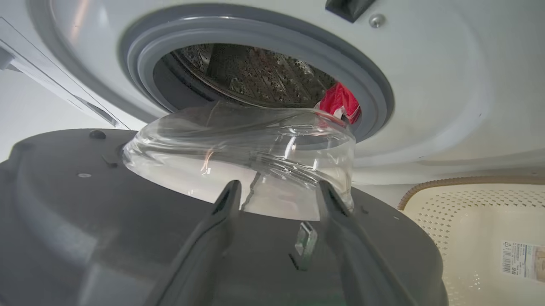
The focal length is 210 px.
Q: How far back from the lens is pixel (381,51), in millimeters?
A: about 152 mm
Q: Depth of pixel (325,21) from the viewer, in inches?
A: about 5.4 in
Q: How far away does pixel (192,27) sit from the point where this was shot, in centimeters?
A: about 16.1 cm
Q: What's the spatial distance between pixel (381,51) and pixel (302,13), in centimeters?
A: about 6.6 cm
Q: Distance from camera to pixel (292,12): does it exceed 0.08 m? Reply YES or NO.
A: YES
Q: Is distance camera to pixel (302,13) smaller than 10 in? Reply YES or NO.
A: YES
